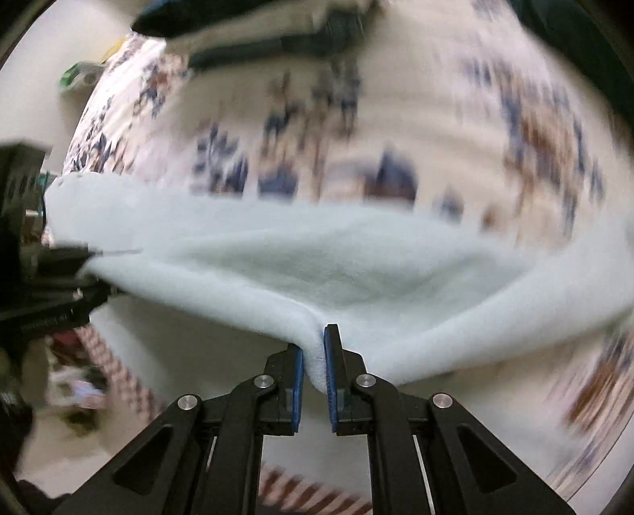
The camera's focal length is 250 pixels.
I need to know which is nearer the camera, the spot at [289, 363] or the spot at [354, 430].
=> the spot at [354, 430]
How far is the spot at [456, 429] from the spot at [407, 404]? In centimetres, please.
=> 2.0 centimetres
the depth at the spot at [385, 398]? In centimetres, please.
=> 6.6 centimetres
need distance the spot at [354, 430] to the spot at [353, 375]
In centimetres, please.
=> 2.1 centimetres
Estimate the distance from the camera to the spot at [353, 375]. In centimetres, please.
=> 7.9 centimetres
Give the depth of the spot at [456, 429] relative to the camera. In centimetres, please.
=> 5.1 centimetres
Which one is deeper in the image, the spot at [407, 404] or the spot at [381, 465]?
=> the spot at [407, 404]
Distance of the spot at [289, 363] relative to the spot at [381, 465]? In centimetres, please.
=> 5.4 centimetres
